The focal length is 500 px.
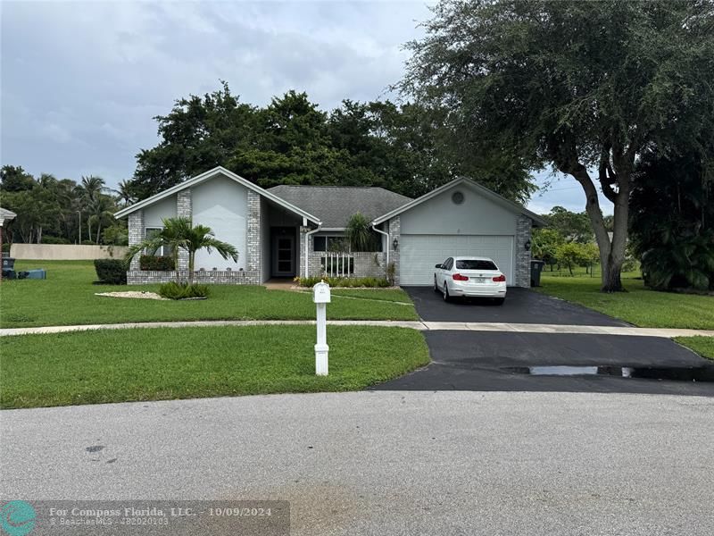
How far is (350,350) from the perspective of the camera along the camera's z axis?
29.2 feet

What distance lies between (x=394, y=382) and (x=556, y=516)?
384cm

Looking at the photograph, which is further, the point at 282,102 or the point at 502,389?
the point at 282,102

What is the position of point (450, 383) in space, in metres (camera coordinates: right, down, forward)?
(1.37, 1.69, 7.27)

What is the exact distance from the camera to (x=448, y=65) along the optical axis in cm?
1853

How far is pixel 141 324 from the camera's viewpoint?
37.6ft

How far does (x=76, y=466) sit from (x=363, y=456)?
246 centimetres

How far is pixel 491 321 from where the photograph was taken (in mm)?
12953

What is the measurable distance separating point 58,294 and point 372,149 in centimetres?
3144

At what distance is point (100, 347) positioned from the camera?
8836 mm

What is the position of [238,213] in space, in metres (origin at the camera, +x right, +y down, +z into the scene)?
(-5.16, -2.35, 21.62)

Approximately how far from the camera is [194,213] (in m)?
21.5

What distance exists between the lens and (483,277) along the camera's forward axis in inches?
612

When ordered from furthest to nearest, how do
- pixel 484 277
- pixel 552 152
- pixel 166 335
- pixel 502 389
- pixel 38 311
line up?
pixel 552 152 → pixel 484 277 → pixel 38 311 → pixel 166 335 → pixel 502 389

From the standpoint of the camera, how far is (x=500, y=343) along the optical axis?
33.6ft

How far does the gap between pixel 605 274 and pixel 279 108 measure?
33.2 m

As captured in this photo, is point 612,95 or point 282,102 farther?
point 282,102

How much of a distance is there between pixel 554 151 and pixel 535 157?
77 cm

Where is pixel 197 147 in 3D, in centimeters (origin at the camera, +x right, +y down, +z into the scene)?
(-1466, -1105, 4566)

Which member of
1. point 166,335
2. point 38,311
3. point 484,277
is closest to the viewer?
point 166,335

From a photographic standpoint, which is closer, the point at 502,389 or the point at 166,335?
the point at 502,389

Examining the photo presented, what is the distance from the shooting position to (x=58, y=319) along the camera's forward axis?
1184 centimetres

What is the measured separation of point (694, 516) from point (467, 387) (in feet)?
12.1
